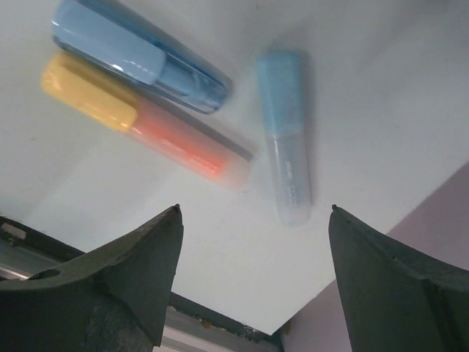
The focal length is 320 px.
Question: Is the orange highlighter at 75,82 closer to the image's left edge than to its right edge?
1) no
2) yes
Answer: 2

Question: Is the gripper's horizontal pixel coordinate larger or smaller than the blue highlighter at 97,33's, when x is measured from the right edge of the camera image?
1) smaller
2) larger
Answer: 1

